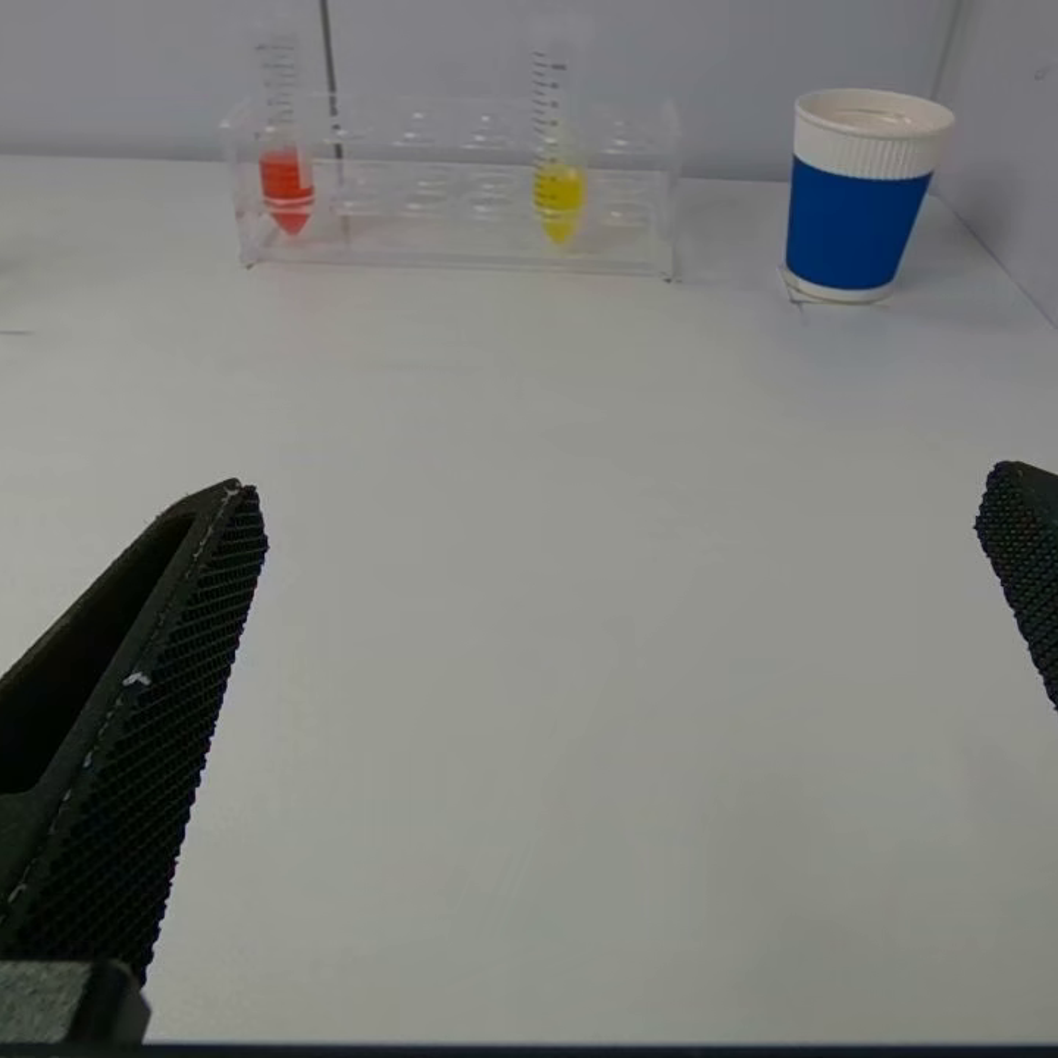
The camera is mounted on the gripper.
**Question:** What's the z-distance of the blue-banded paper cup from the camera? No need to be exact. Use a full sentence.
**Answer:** The camera sees the blue-banded paper cup at a depth of 0.45 m.

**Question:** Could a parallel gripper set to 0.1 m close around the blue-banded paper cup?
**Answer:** Yes

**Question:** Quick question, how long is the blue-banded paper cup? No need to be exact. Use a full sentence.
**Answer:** At full length, the blue-banded paper cup measures close to 0.11 m.

